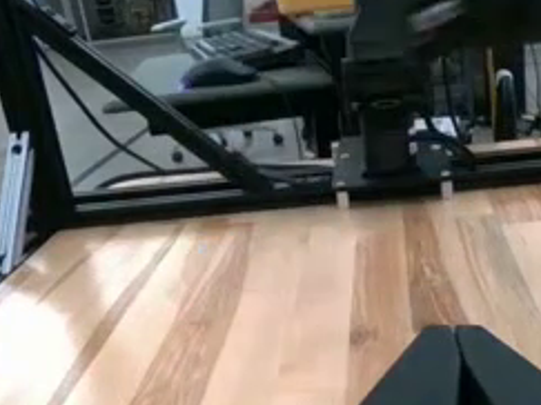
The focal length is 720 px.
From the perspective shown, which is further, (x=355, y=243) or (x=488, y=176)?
(x=488, y=176)

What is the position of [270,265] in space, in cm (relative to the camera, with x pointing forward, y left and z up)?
(63.1, -0.3, -5.5)

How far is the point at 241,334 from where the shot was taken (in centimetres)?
52.2

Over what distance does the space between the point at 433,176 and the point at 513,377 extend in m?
0.68

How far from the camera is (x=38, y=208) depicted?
31.20 inches

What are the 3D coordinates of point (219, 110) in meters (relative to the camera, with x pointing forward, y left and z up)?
(1.173, 0.075, 0.145)

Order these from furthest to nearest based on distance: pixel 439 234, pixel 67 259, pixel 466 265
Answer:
pixel 67 259
pixel 439 234
pixel 466 265

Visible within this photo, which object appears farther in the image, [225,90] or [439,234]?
[225,90]

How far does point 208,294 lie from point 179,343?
0.08 metres

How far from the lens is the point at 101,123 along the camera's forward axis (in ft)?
2.75

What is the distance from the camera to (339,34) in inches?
47.21

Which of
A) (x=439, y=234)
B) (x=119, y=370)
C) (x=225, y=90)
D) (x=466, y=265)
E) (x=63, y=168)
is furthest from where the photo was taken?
(x=225, y=90)

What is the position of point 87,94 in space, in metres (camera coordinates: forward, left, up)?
(0.822, 0.191, 0.115)

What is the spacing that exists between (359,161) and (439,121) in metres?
0.11

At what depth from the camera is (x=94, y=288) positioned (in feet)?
2.12

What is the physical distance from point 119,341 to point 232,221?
24.5cm

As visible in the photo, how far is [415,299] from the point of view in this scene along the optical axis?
525mm

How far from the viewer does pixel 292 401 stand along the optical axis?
16.92 inches

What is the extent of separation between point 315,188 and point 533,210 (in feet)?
0.76

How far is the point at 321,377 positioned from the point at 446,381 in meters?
0.38

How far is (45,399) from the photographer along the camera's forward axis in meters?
0.48

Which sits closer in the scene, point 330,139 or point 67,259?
point 67,259

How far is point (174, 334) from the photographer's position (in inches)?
21.25
